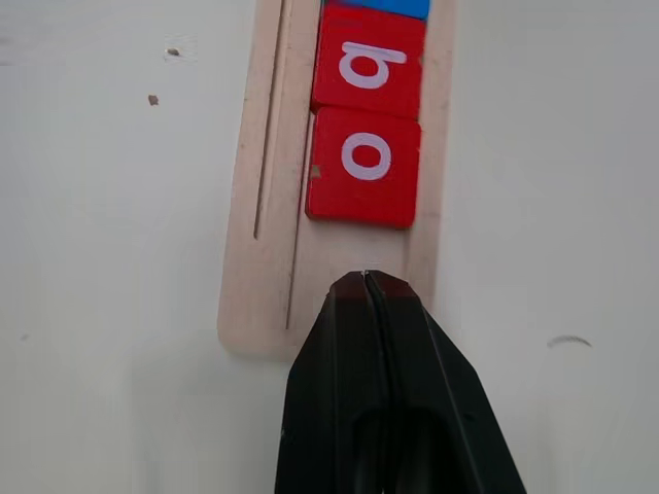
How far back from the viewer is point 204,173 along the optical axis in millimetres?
126

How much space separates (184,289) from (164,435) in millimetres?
44

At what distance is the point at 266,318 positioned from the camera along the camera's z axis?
0.121 metres

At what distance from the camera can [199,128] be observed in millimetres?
127

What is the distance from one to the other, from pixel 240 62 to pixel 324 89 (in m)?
0.029

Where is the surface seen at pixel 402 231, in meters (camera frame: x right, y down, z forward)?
(0.025, -0.005, 0.128)

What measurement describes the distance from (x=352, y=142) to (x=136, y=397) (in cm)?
10.0

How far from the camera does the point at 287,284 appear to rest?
0.122 m

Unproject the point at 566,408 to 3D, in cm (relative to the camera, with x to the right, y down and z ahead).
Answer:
(8.4, 5.6, 13.9)

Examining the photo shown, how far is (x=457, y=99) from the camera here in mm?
136

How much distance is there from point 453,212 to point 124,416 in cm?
12.0

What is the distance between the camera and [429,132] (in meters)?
0.133

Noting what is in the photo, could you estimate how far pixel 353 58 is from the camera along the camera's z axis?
0.126 metres

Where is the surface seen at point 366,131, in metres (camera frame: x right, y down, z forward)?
(0.013, -0.035, 0.123)

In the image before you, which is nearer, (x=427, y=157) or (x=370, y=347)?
(x=370, y=347)

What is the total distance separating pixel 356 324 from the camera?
71 millimetres

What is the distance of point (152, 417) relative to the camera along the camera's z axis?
120 mm

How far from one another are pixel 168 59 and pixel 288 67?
1.52 inches

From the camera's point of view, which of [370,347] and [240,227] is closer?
[370,347]

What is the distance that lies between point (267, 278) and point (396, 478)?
0.234ft
